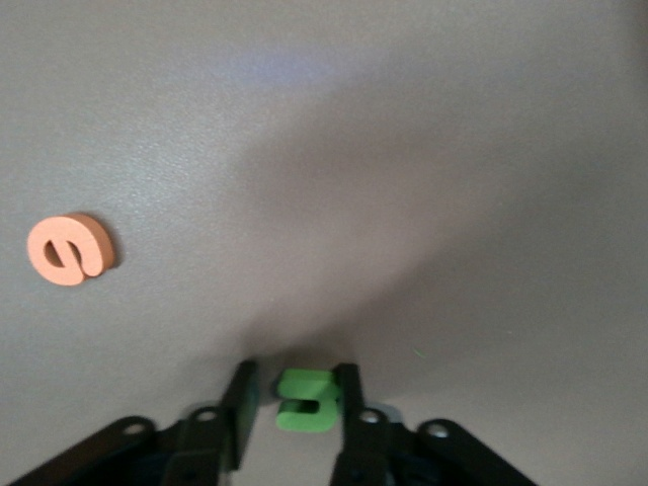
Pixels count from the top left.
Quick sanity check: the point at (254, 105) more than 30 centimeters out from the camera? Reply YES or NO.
NO

